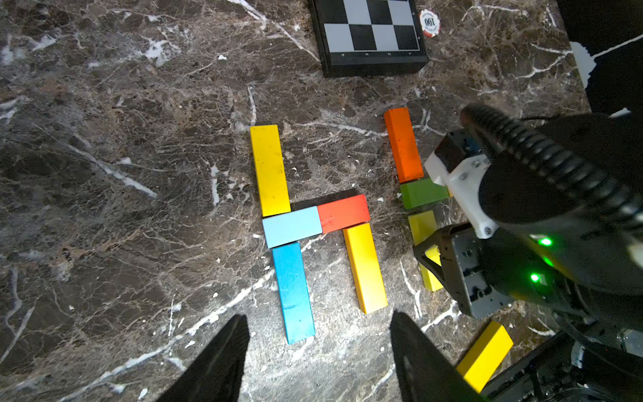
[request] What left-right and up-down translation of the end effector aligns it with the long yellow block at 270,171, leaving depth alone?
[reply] 4.8 cm left, then 0.1 cm up
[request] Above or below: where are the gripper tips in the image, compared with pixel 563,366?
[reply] above
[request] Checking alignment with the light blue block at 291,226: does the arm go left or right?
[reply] left
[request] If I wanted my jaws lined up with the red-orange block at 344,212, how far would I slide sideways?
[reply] 3.2 cm right
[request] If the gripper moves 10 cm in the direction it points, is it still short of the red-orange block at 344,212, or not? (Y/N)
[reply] Y
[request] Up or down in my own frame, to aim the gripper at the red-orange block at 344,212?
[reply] down
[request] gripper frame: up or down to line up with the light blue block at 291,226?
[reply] down
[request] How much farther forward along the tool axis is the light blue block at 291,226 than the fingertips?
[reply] ~13.5 cm
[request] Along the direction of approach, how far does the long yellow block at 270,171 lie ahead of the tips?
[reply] ~16.1 cm
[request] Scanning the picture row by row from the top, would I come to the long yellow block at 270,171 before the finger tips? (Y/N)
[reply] Y
